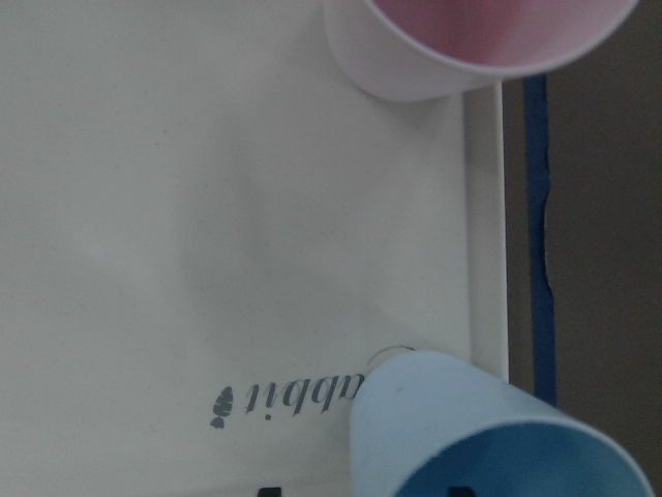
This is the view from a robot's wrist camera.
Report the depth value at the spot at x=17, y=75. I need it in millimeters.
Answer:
I'd estimate 169 millimeters.
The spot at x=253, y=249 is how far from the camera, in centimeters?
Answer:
Its depth is about 18.4 centimeters.
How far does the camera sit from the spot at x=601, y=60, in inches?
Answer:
Somewhere near 7.6 inches.
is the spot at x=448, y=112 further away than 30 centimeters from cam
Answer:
nope
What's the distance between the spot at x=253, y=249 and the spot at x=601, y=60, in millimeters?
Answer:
That's roughly 158 millimeters.
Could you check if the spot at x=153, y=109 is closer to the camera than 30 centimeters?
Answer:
yep
